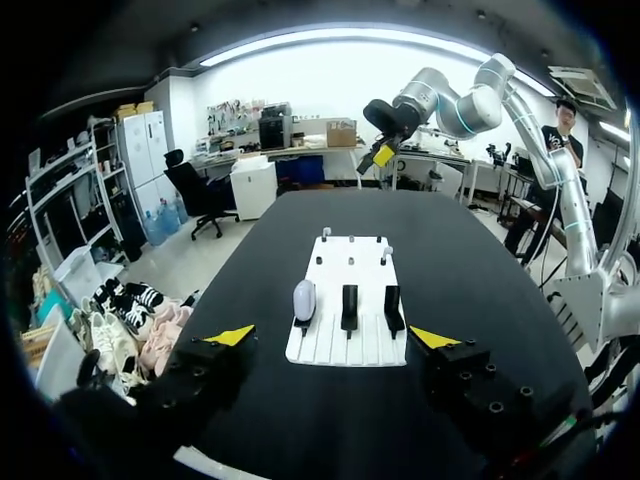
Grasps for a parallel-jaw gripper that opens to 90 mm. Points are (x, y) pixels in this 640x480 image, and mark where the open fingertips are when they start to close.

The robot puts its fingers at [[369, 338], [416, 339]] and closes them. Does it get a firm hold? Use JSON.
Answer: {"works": false, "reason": "slips"}

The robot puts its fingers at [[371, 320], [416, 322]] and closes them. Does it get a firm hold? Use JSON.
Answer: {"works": true}

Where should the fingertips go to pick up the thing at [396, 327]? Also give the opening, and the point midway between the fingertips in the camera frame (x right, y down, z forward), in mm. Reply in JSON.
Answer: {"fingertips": [[377, 316], [406, 314]], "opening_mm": 42, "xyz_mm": [80, 89, 277]}

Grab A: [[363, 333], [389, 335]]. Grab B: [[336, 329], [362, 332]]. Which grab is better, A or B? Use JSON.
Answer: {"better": "B", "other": "misses"}

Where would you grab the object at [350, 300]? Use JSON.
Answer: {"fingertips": [[334, 316], [364, 317]]}

